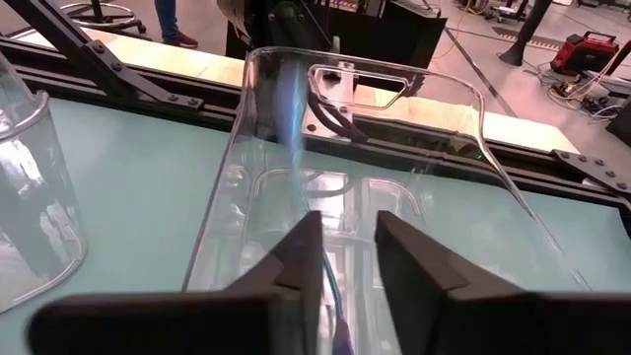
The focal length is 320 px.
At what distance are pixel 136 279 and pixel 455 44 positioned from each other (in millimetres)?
4061

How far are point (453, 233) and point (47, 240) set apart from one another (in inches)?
11.08

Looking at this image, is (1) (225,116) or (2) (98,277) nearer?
(2) (98,277)

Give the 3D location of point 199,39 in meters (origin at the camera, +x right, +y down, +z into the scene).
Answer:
(-0.892, -1.078, 2.502)

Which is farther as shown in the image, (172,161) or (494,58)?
(494,58)

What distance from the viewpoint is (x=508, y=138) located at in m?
0.42

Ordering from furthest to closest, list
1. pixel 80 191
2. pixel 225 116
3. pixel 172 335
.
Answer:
1. pixel 225 116
2. pixel 80 191
3. pixel 172 335

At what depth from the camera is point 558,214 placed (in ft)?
0.99

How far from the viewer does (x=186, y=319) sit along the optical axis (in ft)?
0.12

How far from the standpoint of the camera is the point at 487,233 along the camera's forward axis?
0.907 ft

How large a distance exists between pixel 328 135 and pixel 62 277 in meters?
0.23

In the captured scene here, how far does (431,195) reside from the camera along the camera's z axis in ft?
0.99

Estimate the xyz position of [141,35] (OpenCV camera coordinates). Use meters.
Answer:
(-1.328, -1.093, 2.458)

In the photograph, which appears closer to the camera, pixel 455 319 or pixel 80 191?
pixel 455 319

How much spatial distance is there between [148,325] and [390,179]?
0.29 metres

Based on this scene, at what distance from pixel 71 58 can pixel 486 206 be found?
1.337ft

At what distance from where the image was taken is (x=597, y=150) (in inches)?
88.16

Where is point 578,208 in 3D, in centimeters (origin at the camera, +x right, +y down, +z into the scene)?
(26.0, 3.0, 31.2)

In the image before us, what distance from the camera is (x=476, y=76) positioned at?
2.94m

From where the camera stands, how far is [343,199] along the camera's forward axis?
0.28 meters

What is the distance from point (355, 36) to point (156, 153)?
70.11 inches

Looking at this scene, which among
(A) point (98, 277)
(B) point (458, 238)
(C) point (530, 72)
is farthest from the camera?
(C) point (530, 72)

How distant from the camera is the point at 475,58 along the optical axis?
10.964 feet
